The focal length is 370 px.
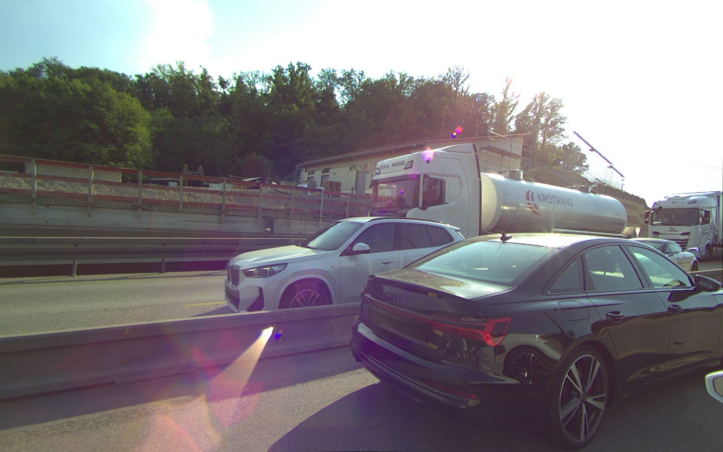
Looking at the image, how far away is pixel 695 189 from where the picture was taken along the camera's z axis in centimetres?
2211

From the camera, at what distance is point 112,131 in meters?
51.8

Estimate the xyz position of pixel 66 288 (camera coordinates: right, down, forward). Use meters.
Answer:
(-5.97, 1.15, 7.43)

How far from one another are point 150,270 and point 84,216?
629cm

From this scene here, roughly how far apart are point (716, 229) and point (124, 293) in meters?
30.0

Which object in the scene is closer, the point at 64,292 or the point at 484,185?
the point at 64,292

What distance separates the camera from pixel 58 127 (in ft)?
159

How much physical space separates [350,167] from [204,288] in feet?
81.0

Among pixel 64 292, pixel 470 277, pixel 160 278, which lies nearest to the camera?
pixel 470 277

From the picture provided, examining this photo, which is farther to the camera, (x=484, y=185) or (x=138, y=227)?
(x=138, y=227)

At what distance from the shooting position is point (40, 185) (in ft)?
49.2

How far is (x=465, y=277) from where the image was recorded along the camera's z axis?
2.52 m

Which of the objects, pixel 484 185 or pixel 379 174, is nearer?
pixel 379 174

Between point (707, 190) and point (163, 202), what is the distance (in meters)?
29.3

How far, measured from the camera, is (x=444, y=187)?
34.9ft

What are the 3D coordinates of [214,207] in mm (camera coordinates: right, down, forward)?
(-6801, -909, 16816)

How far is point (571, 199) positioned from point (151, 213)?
1702cm

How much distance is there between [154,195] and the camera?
16.9 m

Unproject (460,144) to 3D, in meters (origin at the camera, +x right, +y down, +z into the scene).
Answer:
(2.87, -2.43, 11.08)

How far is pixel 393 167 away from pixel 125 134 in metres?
57.9

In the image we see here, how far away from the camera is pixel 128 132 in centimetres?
5131

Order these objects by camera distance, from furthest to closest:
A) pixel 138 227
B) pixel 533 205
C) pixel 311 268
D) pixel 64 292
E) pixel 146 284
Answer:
pixel 138 227, pixel 533 205, pixel 146 284, pixel 64 292, pixel 311 268

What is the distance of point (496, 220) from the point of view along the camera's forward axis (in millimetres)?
12422
